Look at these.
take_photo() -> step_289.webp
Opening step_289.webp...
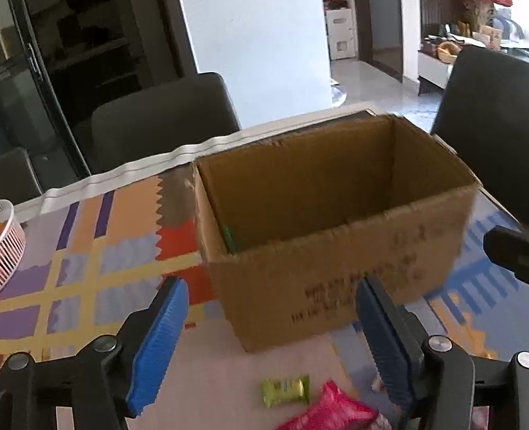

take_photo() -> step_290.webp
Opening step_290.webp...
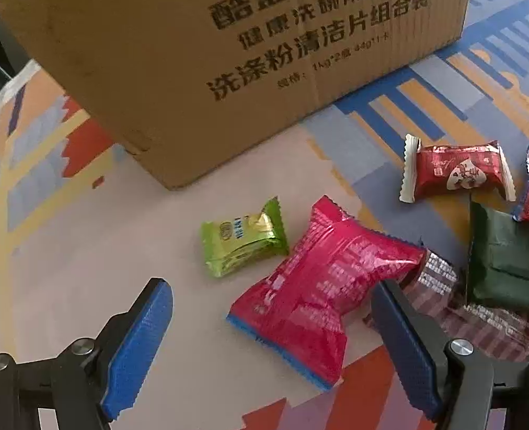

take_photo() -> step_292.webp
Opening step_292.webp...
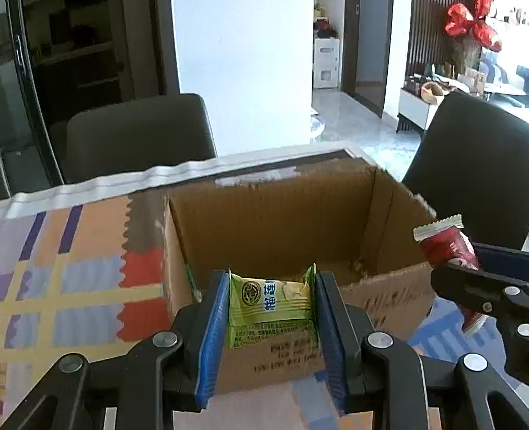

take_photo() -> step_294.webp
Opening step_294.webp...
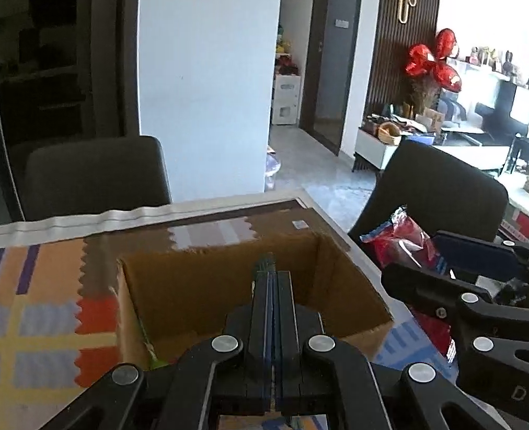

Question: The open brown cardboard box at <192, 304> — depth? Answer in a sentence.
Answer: It's roughly 353 millimetres from the lens.

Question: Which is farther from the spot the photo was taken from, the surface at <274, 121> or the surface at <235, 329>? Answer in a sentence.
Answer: I think the surface at <274, 121>.

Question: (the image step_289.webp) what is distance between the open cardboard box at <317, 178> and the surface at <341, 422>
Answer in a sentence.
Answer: It comes to 250 millimetres.

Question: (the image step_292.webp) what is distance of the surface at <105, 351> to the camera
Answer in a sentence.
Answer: It's roughly 317 millimetres from the lens.

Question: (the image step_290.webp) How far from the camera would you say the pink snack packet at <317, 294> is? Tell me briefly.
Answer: Estimated at 117 millimetres.

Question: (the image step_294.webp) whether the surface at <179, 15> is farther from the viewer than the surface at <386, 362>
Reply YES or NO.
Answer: YES

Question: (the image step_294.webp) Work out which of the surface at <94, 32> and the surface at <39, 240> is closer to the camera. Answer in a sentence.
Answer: The surface at <39, 240> sits closer.

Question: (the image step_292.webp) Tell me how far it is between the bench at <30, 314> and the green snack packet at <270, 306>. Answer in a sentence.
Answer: My estimate is 414 millimetres.

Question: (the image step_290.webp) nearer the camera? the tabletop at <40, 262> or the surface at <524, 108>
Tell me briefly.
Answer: Should be the surface at <524, 108>.

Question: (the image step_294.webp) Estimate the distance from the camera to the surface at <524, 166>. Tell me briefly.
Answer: About 2835 millimetres.

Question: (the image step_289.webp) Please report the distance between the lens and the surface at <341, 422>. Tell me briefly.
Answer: Estimated at 218 millimetres.

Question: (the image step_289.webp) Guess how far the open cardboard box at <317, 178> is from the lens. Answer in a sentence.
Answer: I'd say 352 millimetres.

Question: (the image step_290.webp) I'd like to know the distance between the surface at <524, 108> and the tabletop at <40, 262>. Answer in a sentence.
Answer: My estimate is 361 millimetres.

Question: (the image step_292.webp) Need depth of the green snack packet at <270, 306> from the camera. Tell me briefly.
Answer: About 112 millimetres from the camera.

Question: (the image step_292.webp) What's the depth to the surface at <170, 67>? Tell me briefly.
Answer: About 1173 millimetres.

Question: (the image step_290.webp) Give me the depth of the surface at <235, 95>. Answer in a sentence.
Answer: The camera is 144 millimetres from the surface at <235, 95>.

